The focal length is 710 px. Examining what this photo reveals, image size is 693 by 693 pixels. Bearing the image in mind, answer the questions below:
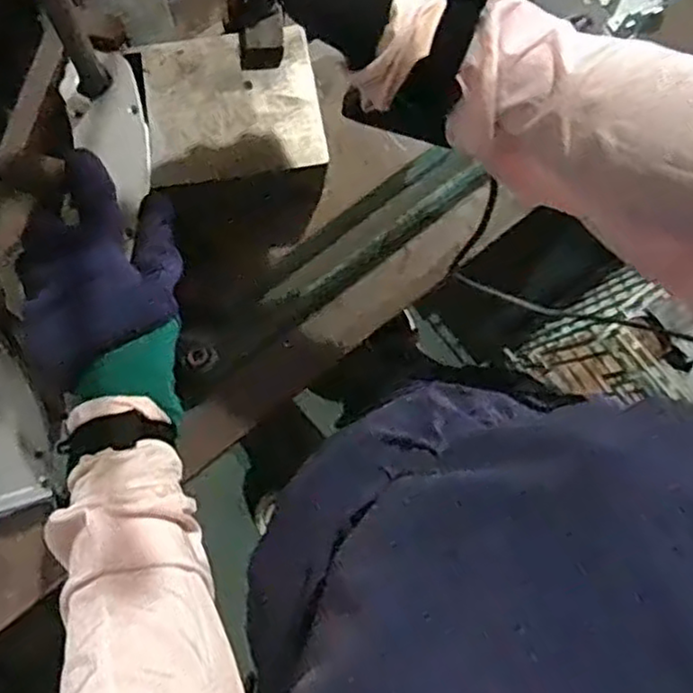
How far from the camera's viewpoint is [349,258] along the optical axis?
0.62m

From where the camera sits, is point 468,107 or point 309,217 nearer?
point 468,107

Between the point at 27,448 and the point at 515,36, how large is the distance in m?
0.46

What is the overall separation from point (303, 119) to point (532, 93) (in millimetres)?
204

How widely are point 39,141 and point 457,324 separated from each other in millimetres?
1035

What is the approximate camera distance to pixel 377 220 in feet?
2.00

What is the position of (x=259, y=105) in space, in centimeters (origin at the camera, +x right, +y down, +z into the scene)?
(-6.3, -17.8, 49.3)

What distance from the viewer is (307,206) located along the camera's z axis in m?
0.59

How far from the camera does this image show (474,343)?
1.40m

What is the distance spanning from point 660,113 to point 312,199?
0.31 metres

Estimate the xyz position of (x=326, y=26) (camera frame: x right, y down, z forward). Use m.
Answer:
(-0.009, -0.167, 0.346)

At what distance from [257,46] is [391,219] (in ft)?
0.64

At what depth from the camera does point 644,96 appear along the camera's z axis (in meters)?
0.33

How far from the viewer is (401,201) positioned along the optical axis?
1.980ft

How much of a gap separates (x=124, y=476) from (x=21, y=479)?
0.21 metres

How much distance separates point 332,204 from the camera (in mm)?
590

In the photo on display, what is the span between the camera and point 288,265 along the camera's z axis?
1.984 feet

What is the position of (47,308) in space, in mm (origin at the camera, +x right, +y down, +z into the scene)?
(-187, -24, 424)

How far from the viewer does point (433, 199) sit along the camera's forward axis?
60.8 cm
